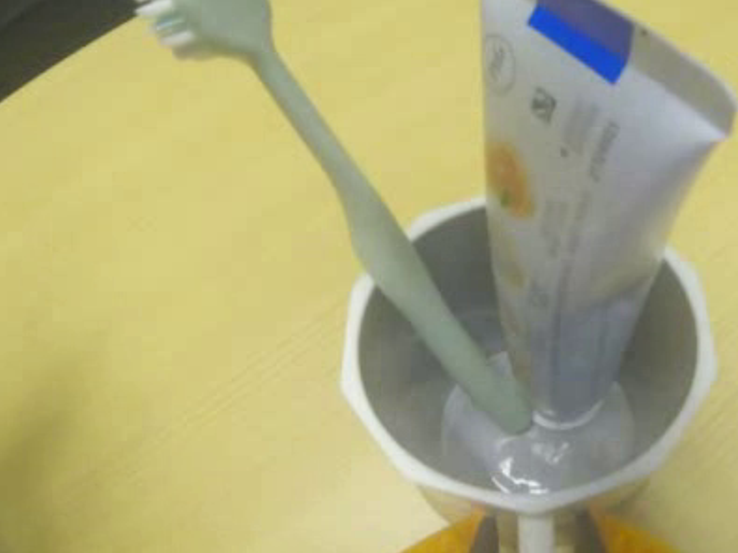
Q: how much deeper in the frame is the point at (43, 142) than the point at (255, 161)
Tell me briefly.
A: 12.0 centimeters.
Q: In this picture, how far from the camera is the point at (712, 193)? Tell me briefly.
A: About 28.0 centimeters.
Q: If I'm looking through this camera, how far away is the point at (337, 326)? Tell me briefly.
A: Around 30.6 centimeters.
Q: Could you estimate how far the point at (225, 514) is from the camera? Tell me briefly.
A: 26.8 centimeters.
Q: Please give distance of the point at (712, 193) from the point at (90, 275). Tell me briefly.
A: Roughly 39.8 centimeters.
Q: What's the z-distance of the point at (305, 488) from the camera? Tell me briefly.
A: Looks like 26.3 centimeters.
